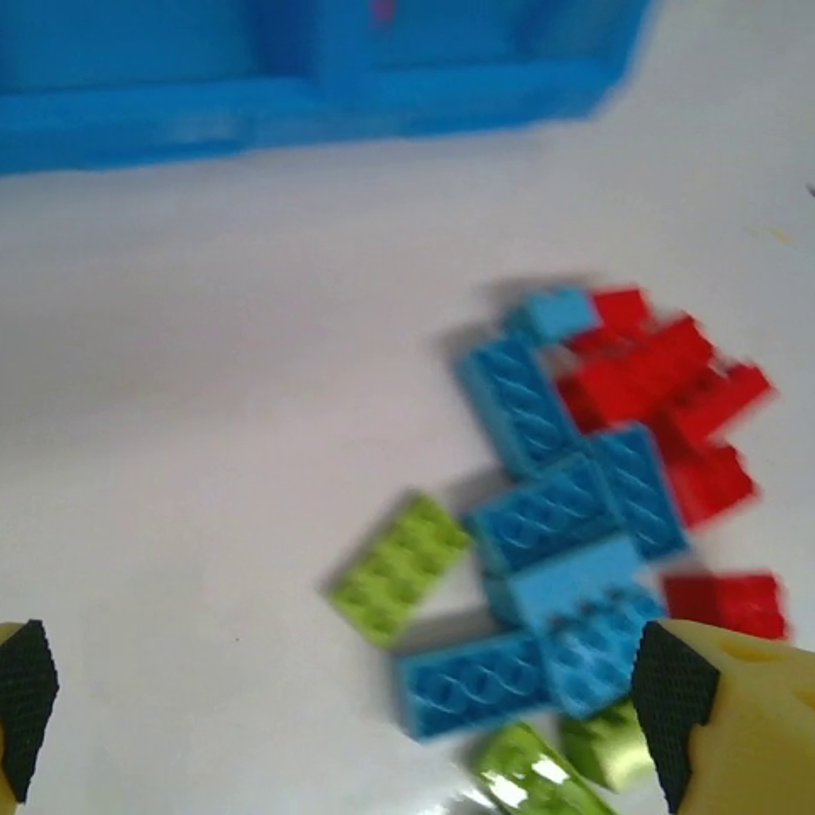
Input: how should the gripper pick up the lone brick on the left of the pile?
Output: pinch it gently across its long sides
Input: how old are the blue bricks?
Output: can't tell from a photo
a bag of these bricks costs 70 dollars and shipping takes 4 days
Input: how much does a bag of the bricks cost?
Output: 70 dollars
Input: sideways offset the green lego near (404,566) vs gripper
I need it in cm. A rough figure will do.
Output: 3 cm right
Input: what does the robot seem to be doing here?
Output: it looks like it's picking up or sorting toy bricks, maybe into a bin.
